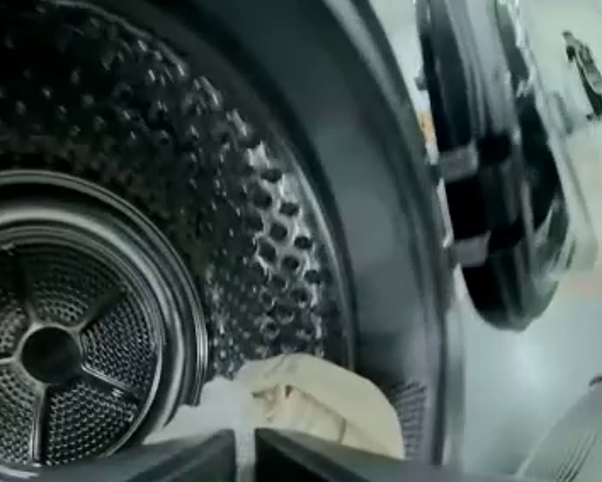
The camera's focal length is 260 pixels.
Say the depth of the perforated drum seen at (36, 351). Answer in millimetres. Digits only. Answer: 224
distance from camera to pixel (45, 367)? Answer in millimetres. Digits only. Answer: 226
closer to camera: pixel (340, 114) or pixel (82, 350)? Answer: pixel (340, 114)
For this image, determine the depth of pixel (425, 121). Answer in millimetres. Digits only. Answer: 190
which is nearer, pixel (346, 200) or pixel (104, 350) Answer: pixel (346, 200)
